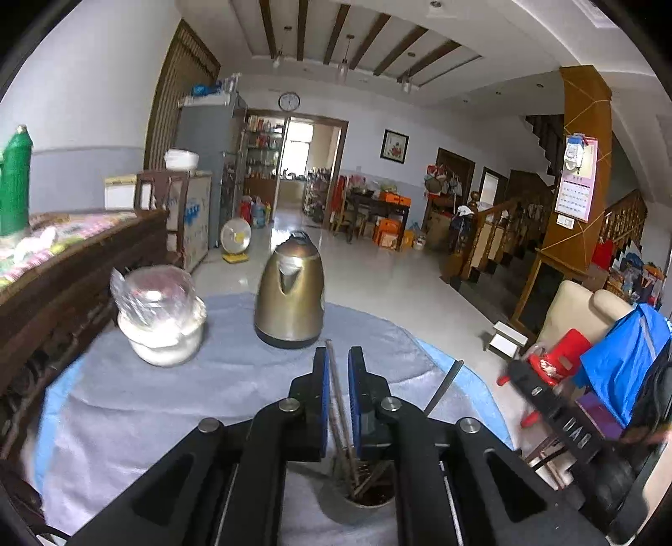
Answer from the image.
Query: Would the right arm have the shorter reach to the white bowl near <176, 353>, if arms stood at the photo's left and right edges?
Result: no
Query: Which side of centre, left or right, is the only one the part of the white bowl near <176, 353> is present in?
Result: left
